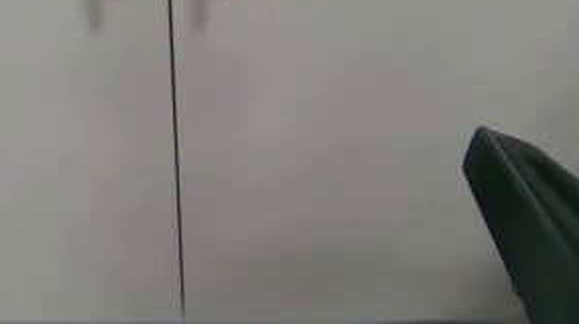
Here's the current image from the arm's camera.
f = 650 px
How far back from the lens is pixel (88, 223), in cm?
Roughly 66.9 centimeters from the viewpoint.
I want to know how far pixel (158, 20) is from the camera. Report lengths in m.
Looks like 0.521 meters.
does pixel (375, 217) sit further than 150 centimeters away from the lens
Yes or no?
no
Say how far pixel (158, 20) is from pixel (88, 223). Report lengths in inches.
That's roughly 10.1 inches.
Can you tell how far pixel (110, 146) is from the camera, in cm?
About 60.1 centimeters.
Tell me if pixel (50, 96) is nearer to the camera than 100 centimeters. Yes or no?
yes
